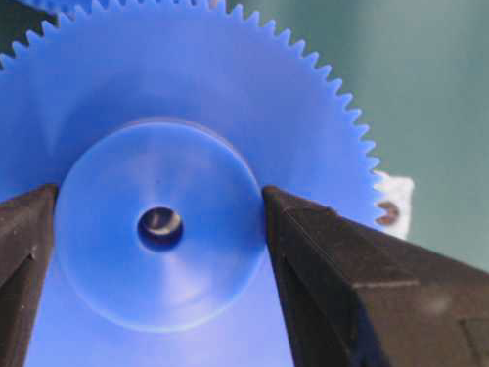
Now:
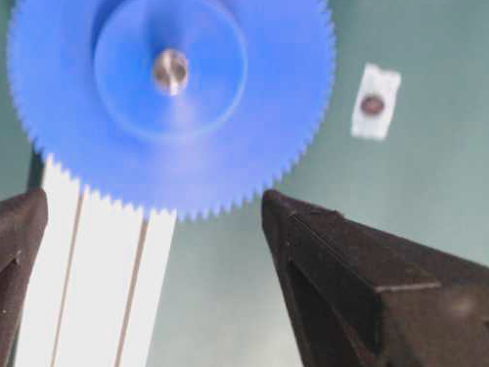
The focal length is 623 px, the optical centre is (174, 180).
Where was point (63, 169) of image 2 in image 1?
hidden
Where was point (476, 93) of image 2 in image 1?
out of view
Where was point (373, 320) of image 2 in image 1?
on the gripper
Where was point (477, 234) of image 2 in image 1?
out of view
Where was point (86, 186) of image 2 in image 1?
hidden
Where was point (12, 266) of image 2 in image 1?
on the gripper
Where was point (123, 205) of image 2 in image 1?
hidden
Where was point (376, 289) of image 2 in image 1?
on the gripper
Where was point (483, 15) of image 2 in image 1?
out of view
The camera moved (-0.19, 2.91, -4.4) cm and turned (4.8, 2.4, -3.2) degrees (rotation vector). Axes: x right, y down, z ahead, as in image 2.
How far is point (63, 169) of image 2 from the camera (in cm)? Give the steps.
Match in image 1: hidden, so can't triangulate
Depth ≈ 24.7 cm
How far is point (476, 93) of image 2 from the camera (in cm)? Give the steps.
Match in image 1: out of view, so can't triangulate
Depth ≈ 29.3 cm
